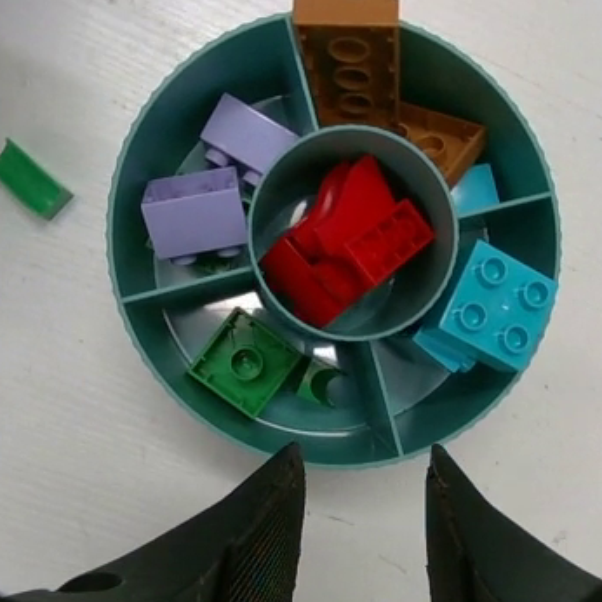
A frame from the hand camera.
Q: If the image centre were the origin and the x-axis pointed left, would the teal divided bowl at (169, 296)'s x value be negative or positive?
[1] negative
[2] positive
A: 2
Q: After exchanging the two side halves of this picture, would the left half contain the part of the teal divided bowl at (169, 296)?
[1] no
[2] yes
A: 1
